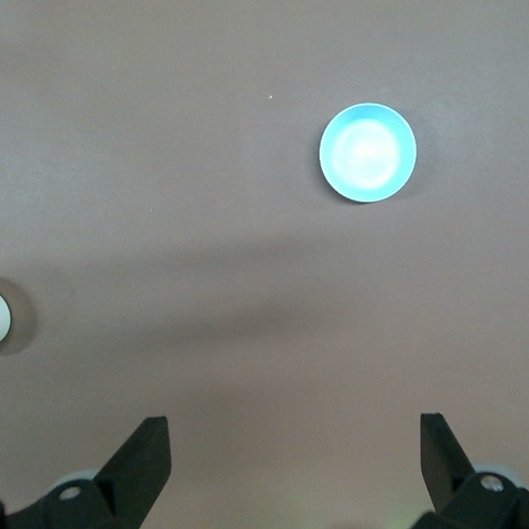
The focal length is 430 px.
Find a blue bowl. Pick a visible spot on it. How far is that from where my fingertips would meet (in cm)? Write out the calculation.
Where the fingertips would meet: pixel (295, 421), depth ≈ 16.4 cm
Blue bowl: pixel (368, 143), depth ≈ 55.8 cm
Ahead = object depth − fingertip depth = 55.8 − 16.4 = 39.4 cm
Right of the fingertips ≈ 7.0 cm
Down from the fingertips ≈ -22.0 cm
Total distance = √(ahead² + right² + down²) = √(39.4² + 7.0² + (-22.0)²) = 45.7 cm
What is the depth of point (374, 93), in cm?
55.2
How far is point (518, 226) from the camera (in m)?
0.578
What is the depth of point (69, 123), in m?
0.568
